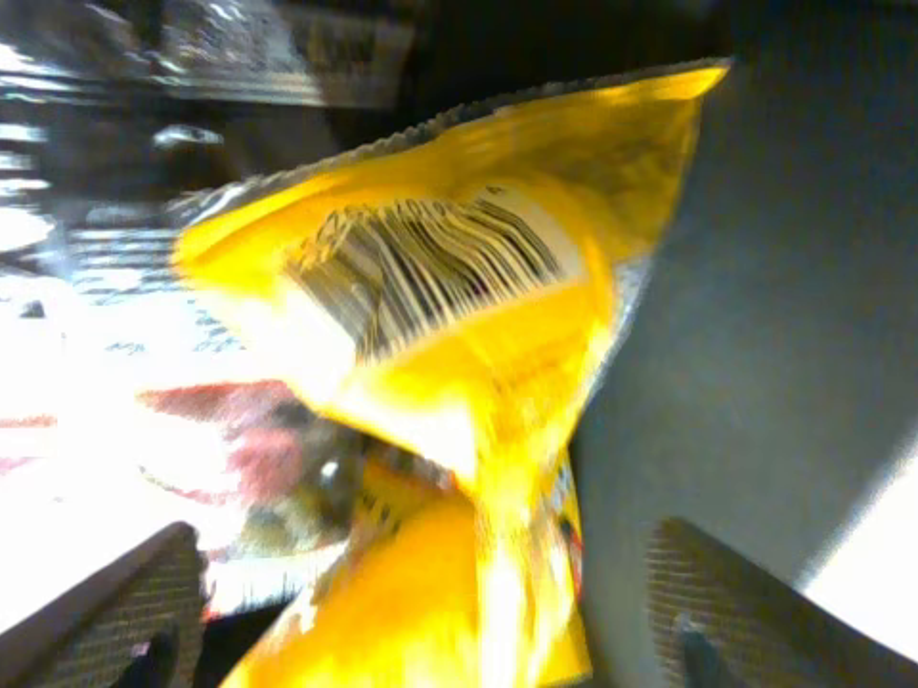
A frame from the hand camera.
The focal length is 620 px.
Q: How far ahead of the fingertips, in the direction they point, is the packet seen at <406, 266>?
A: 18 mm
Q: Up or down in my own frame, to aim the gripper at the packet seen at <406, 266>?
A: Up
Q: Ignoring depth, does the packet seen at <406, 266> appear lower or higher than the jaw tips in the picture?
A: Higher
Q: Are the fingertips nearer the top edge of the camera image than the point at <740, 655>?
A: Yes
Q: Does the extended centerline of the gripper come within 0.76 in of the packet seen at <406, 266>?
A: No
